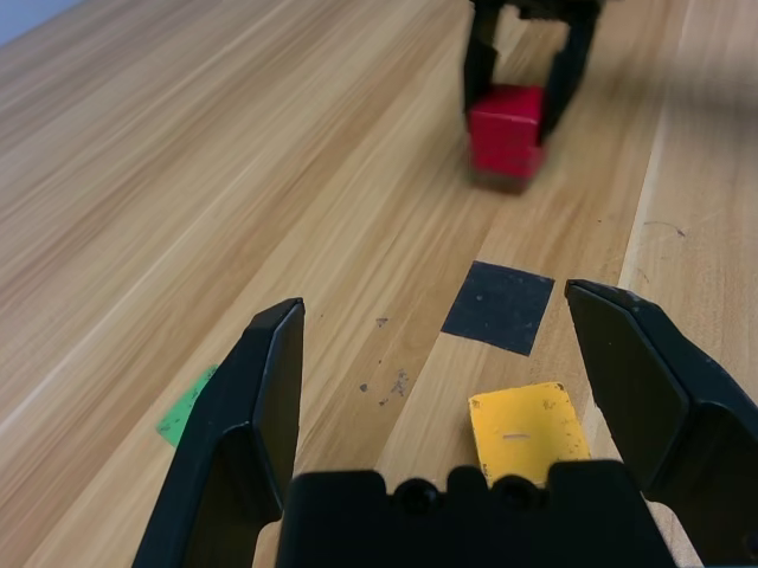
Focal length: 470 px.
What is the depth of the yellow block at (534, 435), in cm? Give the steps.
Real span ≈ 4.1 cm
Endpoints: (476, 446), (582, 427)
Apparent span = √((582 - 476)² + (446 - 427)²) = 108 px
Depth = focal length × real span / apparent span = 470 × 4.1 / 108 = 17.8 cm
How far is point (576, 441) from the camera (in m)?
0.176
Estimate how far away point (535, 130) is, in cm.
26.9
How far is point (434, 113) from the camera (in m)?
0.393
